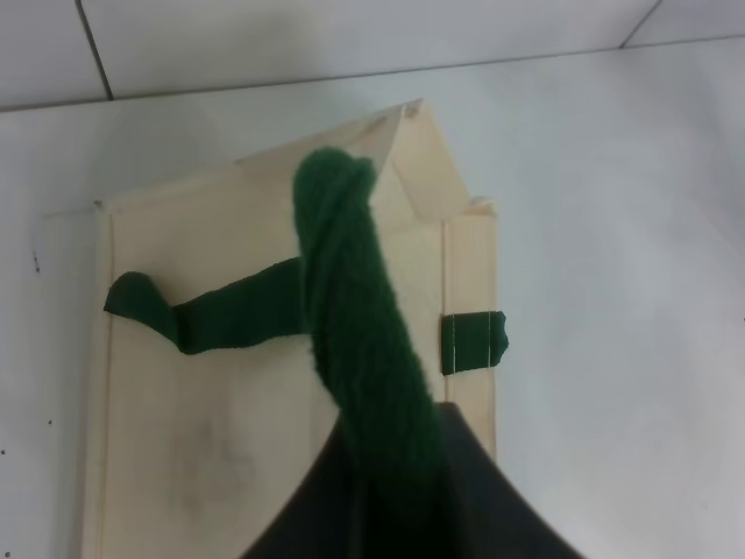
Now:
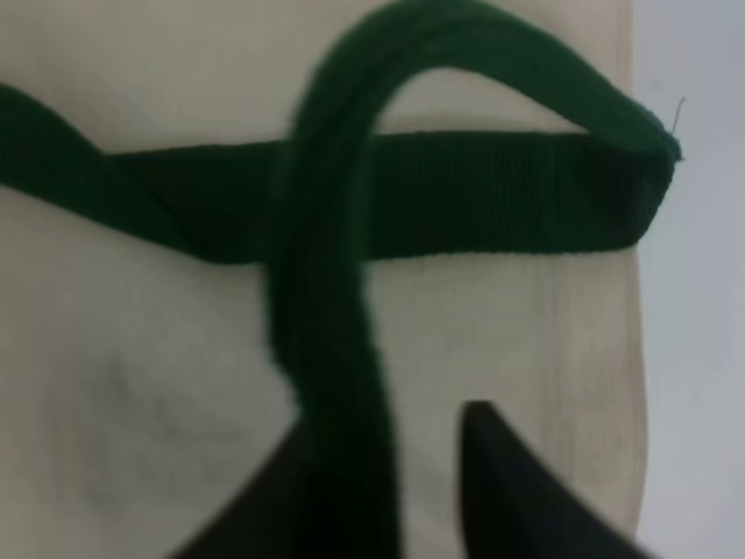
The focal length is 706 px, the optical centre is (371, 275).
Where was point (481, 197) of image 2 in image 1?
[457, 349]
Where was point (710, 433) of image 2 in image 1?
[630, 520]
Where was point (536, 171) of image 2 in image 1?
[489, 336]
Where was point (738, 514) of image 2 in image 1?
out of view
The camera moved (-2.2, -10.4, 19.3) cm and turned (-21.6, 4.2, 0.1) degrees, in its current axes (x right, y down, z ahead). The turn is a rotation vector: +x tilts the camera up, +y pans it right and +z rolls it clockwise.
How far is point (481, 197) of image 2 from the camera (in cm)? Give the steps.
Match in image 1: (457, 349)
Lens distortion: small
With the camera's turn undone = (457, 349) rotated by (21.6, -4.2, -0.1) degrees = (406, 78)
Disparity in y = 78 − 197 = -119 px
Pixels from centre = 78 − 275 = -197 px
Depth = (focal length × move down − pixels from centre × move ahead) / disparity = (706 × (-10.4) − (-197) × 19.3) / (-119) = (-7342.4 − (-3802.1)) / (-119) = -3540.3 / (-119) = 29.8 cm
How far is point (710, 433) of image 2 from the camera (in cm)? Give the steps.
Match in image 1: (630, 520)
Lens distortion: small
With the camera's turn undone = (630, 520) rotated by (21.6, -4.2, -0.1) degrees = (560, 242)
Disparity in y = 242 − 433 = -191 px
Pixels from centre = 242 − 275 = -33 px
Depth = (focal length × move down − pixels from centre × move ahead) / disparity = (706 × (-10.4) − (-33) × 19.3) / (-191) = (-7342.4 − (-636.9)) / (-191) = -6705.5 / (-191) = 35.1 cm
